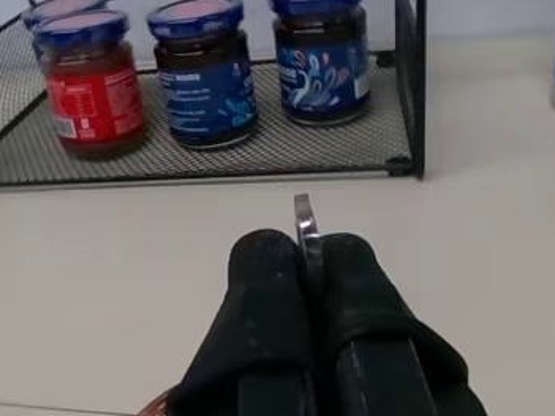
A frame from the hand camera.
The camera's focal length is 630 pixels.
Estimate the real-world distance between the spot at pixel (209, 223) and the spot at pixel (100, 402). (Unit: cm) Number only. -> 11.5
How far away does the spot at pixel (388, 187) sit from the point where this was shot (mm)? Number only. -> 321
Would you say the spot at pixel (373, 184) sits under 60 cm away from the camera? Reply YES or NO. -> YES
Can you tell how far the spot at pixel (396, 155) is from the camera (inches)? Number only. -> 13.6
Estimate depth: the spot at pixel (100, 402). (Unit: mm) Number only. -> 215
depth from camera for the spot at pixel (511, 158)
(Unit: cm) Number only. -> 33.4
